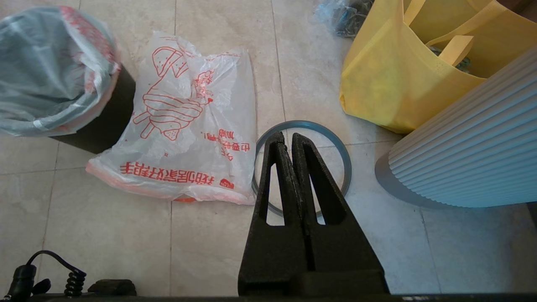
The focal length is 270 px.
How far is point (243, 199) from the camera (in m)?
0.64
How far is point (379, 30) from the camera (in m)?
0.55
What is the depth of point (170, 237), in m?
0.64
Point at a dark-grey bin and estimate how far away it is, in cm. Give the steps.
Pixel: (106, 126)
Edge pixels: (76, 147), (134, 89)
Apparent size = √((134 − 76)² + (147 − 89)²) = 82 px
True size ≈ 17.8 cm
Depth = focal length × true size / apparent size = 270 × 17.8 / 82 = 58.6 cm
